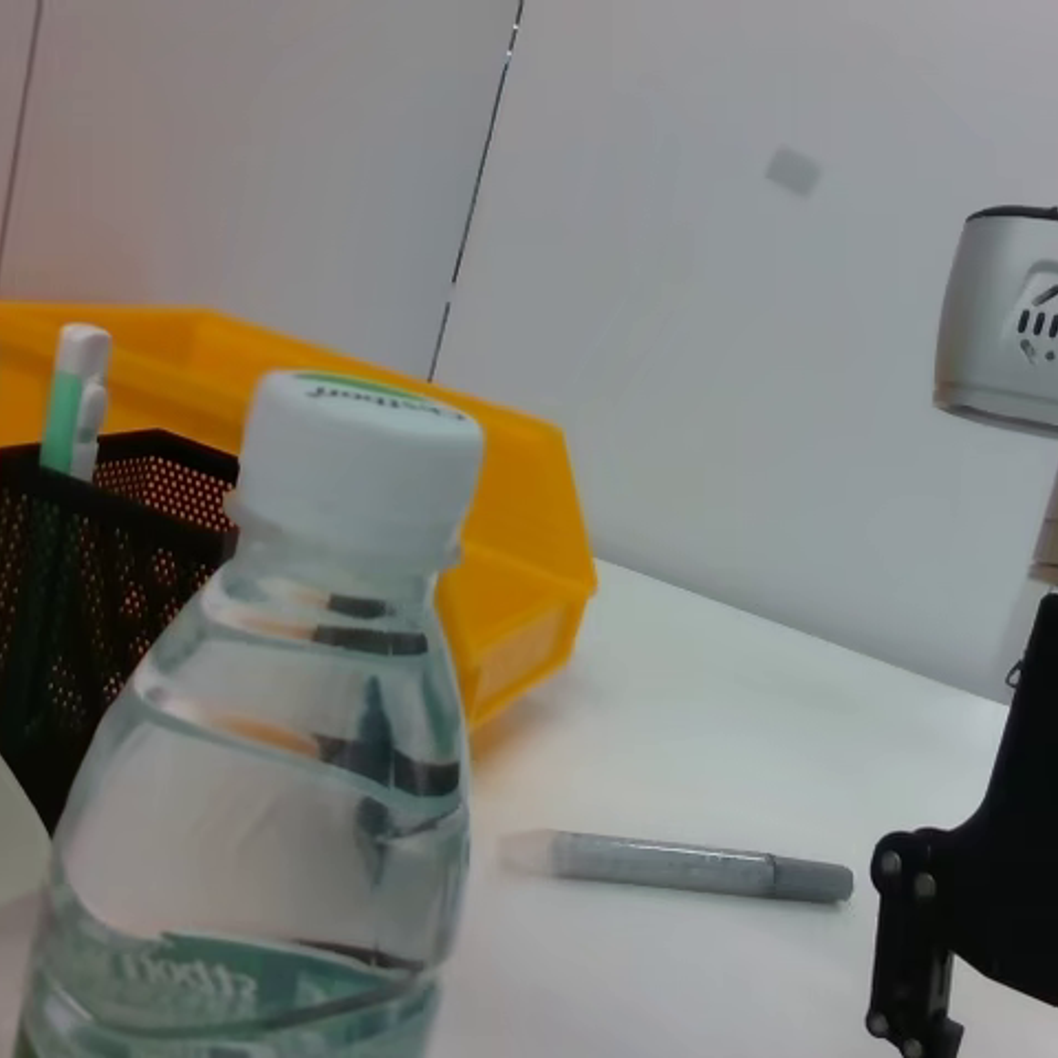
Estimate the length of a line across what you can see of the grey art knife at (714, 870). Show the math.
Physical size ≈ 12.6 cm
Edges: (501, 849), (851, 884)
Apparent size = √((851 - 501)² + (884 - 849)²) = 352 px
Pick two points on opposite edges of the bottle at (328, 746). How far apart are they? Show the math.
Physical size ≈ 4.9 cm
Edges: (113, 705), (468, 774)
Apparent size = √((468 - 113)² + (774 - 705)²) = 362 px
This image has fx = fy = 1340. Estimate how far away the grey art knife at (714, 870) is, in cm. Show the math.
Depth = focal length · physical size / apparent size = 1340 · 12.6 / 352 = 48.0 cm
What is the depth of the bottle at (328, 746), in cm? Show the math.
Depth = focal length · physical size / apparent size = 1340 · 4.9 / 362 = 18.1 cm
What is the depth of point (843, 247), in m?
0.790
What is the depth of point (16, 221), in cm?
51.7
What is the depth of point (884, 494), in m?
0.800
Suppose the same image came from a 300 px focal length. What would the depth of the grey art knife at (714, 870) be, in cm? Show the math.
Depth = focal length · physical size / apparent size = 300 · 12.6 / 352 = 10.7 cm
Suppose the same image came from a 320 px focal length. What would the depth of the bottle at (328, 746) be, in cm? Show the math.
Depth = focal length · physical size / apparent size = 320 · 4.9 / 362 = 4.3 cm
